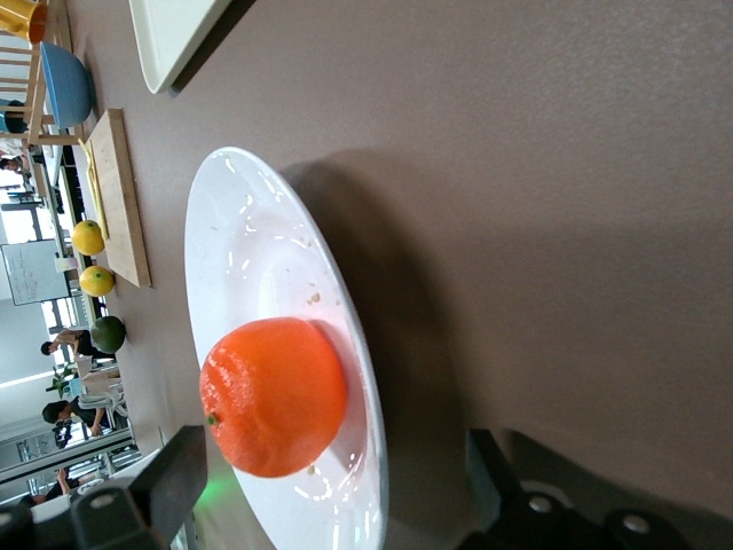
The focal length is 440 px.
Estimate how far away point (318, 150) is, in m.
0.211
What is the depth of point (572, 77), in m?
0.112
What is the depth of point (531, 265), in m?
0.130
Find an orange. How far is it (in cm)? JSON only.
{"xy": [272, 397], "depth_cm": 18.5}
